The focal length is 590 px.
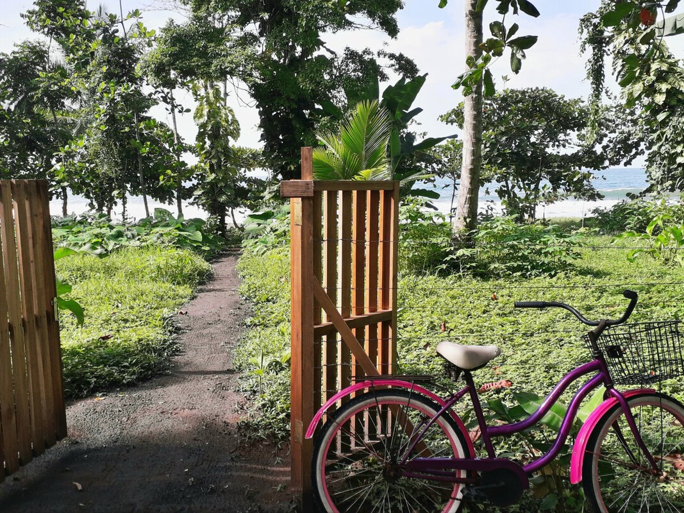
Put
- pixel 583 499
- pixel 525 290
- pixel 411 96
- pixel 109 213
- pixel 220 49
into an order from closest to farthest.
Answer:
pixel 583 499 → pixel 525 290 → pixel 411 96 → pixel 220 49 → pixel 109 213

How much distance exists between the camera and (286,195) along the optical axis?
285cm

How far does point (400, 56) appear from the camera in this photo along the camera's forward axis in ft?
58.4

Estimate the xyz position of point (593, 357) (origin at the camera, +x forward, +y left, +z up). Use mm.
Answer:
(2739, -1178, -472)

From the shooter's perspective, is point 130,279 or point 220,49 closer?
point 130,279

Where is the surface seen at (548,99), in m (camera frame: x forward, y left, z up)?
(16.37, -5.75, 4.39)

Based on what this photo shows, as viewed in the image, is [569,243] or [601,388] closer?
[601,388]

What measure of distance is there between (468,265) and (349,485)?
5563 mm

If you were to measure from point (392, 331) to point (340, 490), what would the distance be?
0.89 m

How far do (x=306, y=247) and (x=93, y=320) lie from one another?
4.70m

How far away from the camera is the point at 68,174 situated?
16.6 meters

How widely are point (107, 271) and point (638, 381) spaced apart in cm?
873

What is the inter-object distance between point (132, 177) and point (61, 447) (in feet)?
46.6

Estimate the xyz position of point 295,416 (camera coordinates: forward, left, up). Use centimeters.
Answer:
(308, 24, -83)

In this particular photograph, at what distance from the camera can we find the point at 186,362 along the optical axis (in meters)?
5.54

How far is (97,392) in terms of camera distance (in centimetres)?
480

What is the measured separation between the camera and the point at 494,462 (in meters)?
2.62

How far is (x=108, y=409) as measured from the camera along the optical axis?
4450 millimetres

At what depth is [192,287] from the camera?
350 inches

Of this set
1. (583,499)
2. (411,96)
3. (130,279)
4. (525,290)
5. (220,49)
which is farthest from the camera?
(220,49)

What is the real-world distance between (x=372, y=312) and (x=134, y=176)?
15.2m

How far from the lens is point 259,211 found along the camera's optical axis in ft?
53.2
